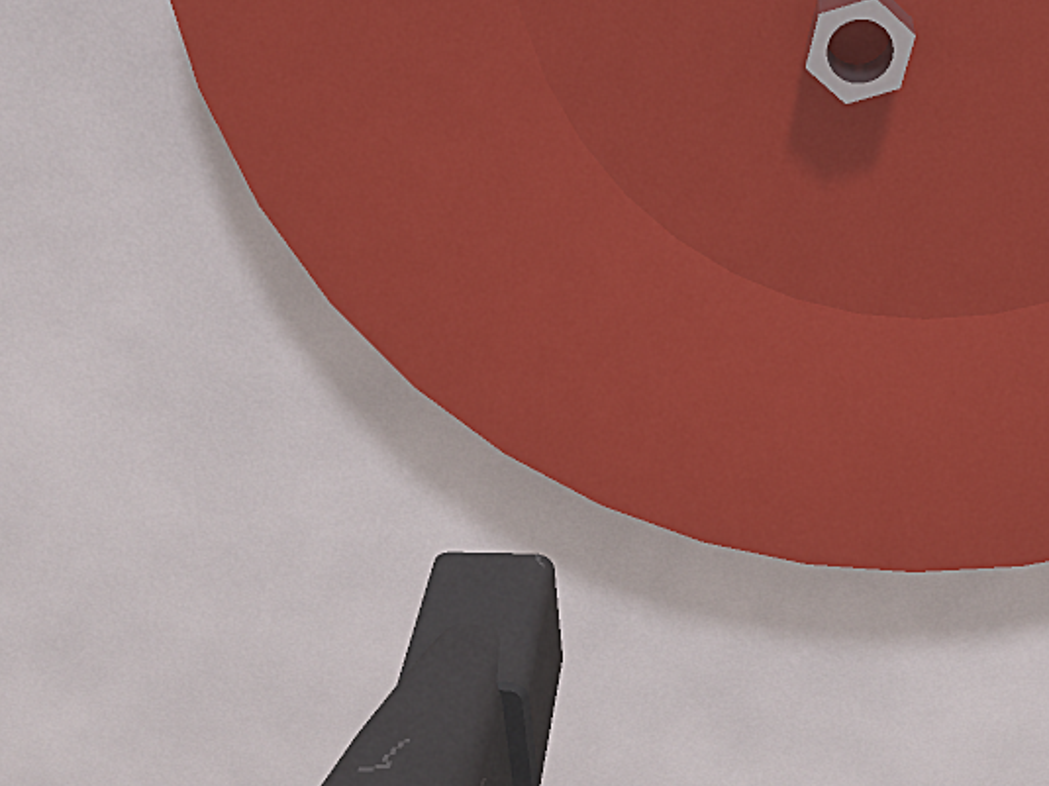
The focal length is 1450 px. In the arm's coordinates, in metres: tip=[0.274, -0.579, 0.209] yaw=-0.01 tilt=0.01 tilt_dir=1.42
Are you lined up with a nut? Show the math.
Nut: pixel (875, 71)
Spot straight below the gripper: (835, 80)
Gap right in the image: about 0.006 m
Gap up in the image: about 0.001 m
Image right, in the arm's axes = (cos(yaw), sin(yaw)) = (cos(-0.01), sin(-0.01)) = (1.000, -0.010)
Image up, in the arm's axes = (-sin(yaw), cos(yaw)) = (0.010, 1.000)
Move = gap right * image right + gap up * image up = 0.006 * (1.000, -0.010) + 0.001 * (0.010, 1.000) = (0.006, 0.001) m
Target = tip + move = (0.274, -0.579) + (0.006, 0.001) = (0.280, -0.578) m
Distance to move = sqrt(0.006^2 + 0.001^2) = 0.006 m
Lined up (within 0.02 m)? 0.006 < 0.02, so yes
